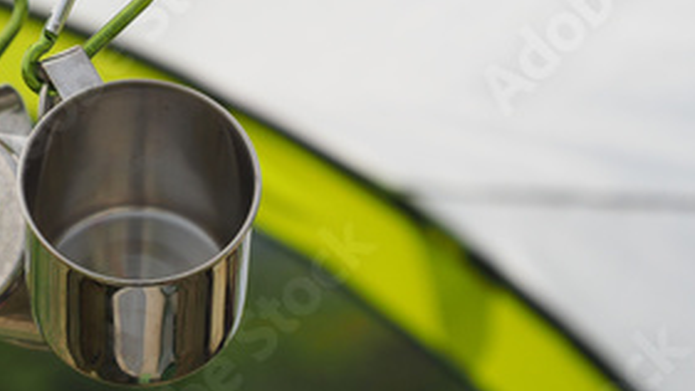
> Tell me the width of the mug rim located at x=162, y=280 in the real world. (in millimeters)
73 millimeters or so.
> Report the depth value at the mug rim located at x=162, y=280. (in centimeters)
53.2 centimeters, roughly.
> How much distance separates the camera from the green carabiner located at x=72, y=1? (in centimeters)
Its depth is about 57.0 centimeters.
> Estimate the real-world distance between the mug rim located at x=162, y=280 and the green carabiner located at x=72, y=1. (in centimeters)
Estimated: 9.7 centimeters.
